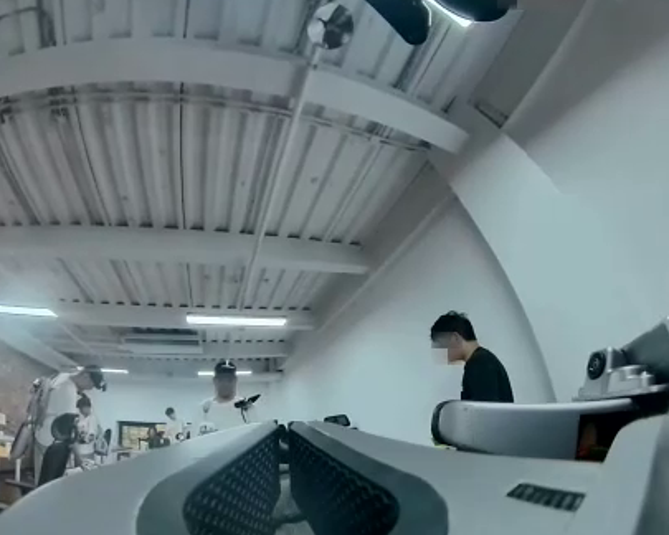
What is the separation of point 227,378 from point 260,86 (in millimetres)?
1704

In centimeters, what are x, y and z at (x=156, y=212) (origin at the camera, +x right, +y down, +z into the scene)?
(-160.6, -55.2, 191.6)

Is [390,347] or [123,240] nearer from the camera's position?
[123,240]

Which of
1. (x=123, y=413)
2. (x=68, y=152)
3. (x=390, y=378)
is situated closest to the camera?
(x=68, y=152)

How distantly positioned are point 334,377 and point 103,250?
328.1 centimetres

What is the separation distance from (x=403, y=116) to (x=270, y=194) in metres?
1.056

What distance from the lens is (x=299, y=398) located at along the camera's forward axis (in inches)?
168.48

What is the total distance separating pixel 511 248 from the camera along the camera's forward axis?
1.470m

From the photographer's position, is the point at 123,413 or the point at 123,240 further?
the point at 123,413

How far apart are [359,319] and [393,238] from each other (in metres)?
1.107

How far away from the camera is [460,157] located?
6.057 feet

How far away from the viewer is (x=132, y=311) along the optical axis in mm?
2838

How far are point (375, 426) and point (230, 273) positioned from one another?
8.377 ft

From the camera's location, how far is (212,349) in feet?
13.635

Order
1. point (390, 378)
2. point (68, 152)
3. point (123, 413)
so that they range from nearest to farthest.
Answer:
point (68, 152), point (390, 378), point (123, 413)

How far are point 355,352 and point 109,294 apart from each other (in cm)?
348.7

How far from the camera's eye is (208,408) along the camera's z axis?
1.334m

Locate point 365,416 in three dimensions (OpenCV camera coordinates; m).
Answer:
(0.435, 1.785, 2.733)

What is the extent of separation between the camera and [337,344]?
136.65 inches

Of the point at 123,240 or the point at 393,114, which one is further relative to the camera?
the point at 123,240

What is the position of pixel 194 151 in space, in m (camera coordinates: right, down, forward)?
(-1.019, -0.914, 1.624)

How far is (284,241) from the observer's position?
2.609 m

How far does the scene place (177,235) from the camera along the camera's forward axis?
6.835 feet
